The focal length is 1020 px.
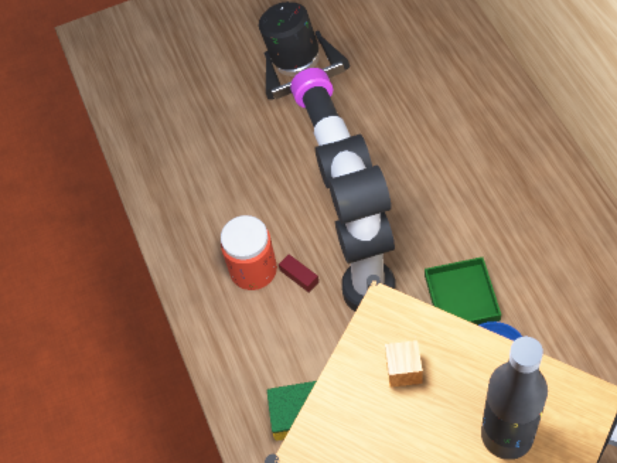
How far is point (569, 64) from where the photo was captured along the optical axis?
1.604m

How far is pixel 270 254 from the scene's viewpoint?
1.558 metres

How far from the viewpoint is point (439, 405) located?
1177 mm

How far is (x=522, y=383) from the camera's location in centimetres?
98.3

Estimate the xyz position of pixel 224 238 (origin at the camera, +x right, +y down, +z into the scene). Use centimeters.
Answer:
(-12.6, 1.0, 153.1)

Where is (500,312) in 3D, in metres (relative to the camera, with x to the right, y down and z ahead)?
(0.289, 0.121, 1.529)

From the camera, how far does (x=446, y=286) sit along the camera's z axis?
1.580 m

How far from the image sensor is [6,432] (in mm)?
2240

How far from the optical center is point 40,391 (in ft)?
7.485

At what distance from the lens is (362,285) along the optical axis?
1521mm

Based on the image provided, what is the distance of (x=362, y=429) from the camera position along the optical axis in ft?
3.843
